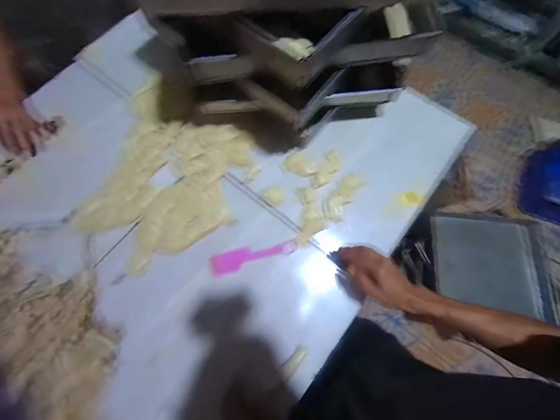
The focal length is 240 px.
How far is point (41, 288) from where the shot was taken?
0.475m

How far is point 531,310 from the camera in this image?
0.995 meters

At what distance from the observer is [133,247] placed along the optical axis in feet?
1.696

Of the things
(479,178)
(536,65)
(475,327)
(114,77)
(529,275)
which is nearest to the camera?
(475,327)

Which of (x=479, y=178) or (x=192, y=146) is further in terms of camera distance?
(x=479, y=178)

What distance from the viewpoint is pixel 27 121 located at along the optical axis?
570mm

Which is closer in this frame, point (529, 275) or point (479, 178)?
point (529, 275)

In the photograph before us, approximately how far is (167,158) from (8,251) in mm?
375

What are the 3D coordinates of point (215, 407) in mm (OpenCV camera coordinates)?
(-119, 362, 432)

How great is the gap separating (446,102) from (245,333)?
6.543 feet

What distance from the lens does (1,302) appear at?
45.6cm

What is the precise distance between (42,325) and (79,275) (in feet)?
0.318

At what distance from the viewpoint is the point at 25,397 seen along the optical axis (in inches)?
16.45

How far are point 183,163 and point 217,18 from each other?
0.307 metres

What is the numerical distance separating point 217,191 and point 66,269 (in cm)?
37.0

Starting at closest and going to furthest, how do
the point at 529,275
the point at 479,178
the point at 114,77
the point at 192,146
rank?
the point at 192,146 < the point at 114,77 < the point at 529,275 < the point at 479,178

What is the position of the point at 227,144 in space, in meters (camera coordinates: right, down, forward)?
(-0.129, -0.162, 0.578)

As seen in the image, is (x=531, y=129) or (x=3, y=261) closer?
(x=3, y=261)

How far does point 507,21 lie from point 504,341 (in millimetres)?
2454

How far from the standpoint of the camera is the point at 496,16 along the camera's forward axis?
172.7cm

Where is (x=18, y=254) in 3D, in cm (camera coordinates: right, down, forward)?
(-55.1, 9.4, 49.6)

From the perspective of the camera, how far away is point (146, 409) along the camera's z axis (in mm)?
431

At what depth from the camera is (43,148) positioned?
58.2 cm
